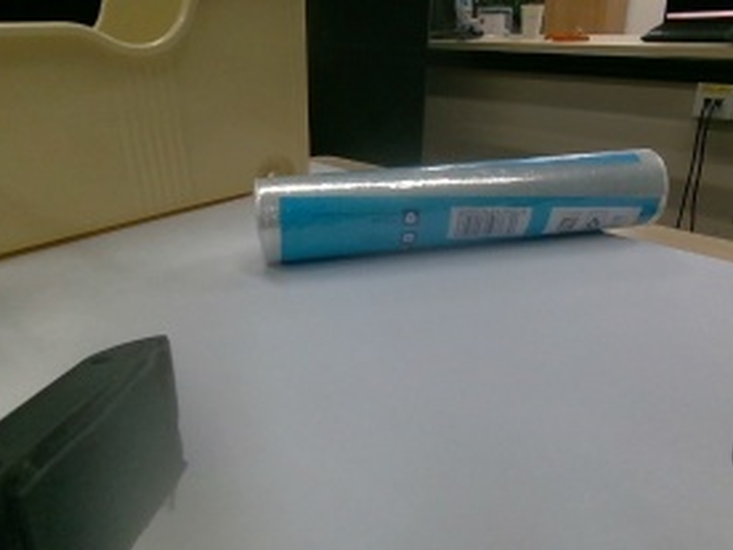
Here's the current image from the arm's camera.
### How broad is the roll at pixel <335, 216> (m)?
approximately 0.054 meters

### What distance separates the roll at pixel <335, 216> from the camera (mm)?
approximately 388 millimeters

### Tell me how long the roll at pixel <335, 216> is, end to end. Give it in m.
approximately 0.294 meters

